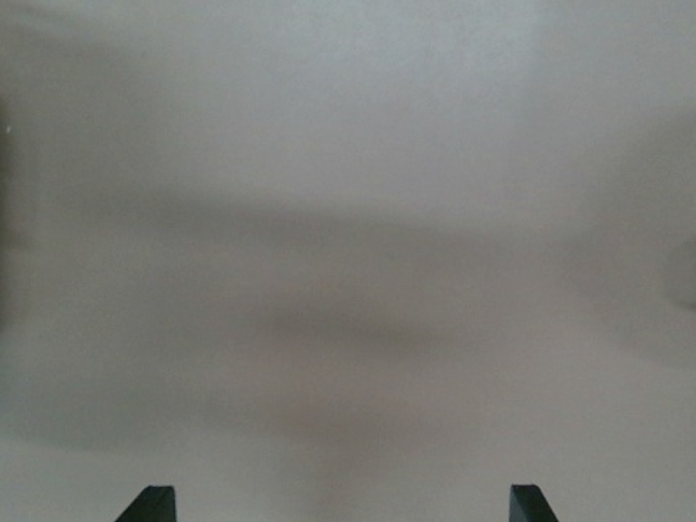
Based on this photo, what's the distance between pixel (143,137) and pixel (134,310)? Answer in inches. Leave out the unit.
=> 6.4
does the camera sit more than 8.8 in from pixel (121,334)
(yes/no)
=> Yes.
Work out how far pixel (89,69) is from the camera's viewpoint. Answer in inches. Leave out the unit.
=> 19.4
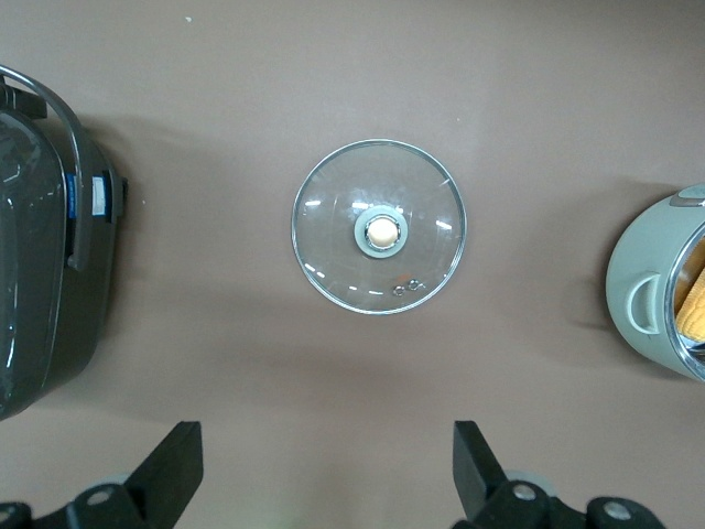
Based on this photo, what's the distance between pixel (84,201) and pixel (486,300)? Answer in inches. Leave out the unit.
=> 20.2
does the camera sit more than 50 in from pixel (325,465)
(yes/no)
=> No.
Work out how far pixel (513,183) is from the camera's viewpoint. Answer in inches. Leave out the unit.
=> 23.0
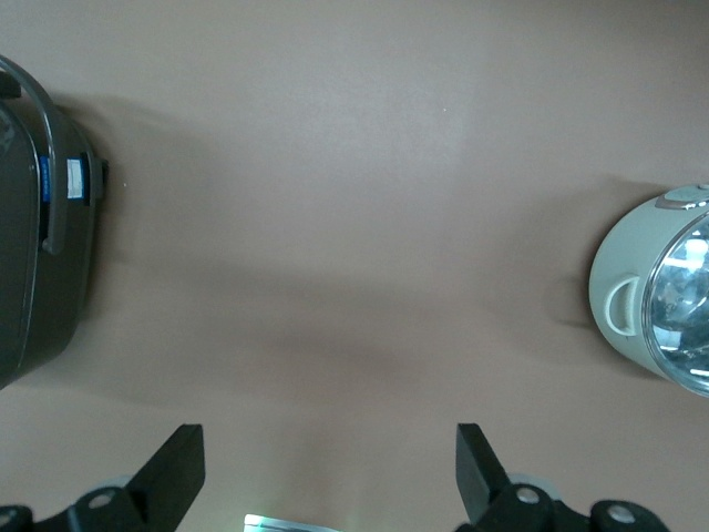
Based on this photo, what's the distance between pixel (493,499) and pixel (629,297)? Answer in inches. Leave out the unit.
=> 18.8
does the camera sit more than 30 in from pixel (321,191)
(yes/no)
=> No.
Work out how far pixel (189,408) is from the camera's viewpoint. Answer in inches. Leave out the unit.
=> 25.1
